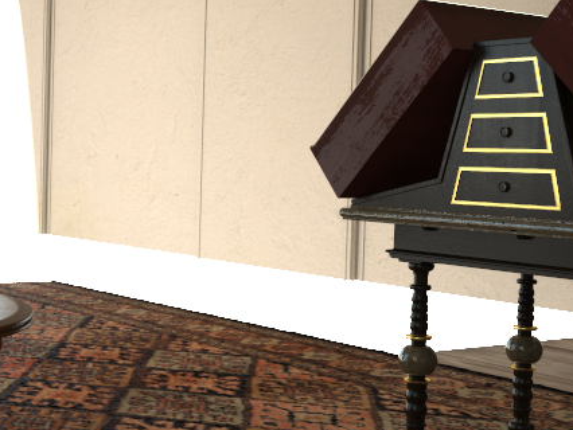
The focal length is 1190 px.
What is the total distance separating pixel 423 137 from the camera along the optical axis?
462 cm

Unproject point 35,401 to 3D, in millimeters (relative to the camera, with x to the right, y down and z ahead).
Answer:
(-1361, 1010, 6417)

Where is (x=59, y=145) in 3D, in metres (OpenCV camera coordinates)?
(-3.78, -1.16, 19.73)

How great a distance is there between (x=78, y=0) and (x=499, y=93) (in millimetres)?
15873

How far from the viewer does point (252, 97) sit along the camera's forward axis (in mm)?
15388

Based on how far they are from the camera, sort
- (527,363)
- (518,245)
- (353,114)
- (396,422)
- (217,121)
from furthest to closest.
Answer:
(217,121)
(396,422)
(527,363)
(353,114)
(518,245)

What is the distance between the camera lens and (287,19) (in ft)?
48.6

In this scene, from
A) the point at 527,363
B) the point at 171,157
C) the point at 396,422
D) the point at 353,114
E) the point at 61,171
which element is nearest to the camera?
the point at 353,114

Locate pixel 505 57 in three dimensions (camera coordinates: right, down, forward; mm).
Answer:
(755, -548, 4170)

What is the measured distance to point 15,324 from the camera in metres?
2.72

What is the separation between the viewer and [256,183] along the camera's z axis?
1533cm

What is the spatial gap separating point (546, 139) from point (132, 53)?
14.4 meters

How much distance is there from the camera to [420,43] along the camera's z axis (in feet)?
14.3

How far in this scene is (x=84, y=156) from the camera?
1909cm

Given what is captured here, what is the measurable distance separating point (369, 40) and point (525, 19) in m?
9.16

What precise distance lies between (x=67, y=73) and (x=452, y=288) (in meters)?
9.15

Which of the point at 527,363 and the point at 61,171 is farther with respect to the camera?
the point at 61,171

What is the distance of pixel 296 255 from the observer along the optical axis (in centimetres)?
1469

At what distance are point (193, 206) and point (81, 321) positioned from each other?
7166 mm

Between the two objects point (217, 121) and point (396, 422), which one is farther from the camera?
point (217, 121)

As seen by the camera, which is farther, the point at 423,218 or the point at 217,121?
the point at 217,121

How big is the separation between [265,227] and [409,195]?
10.7m

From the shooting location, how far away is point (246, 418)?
6.20 metres
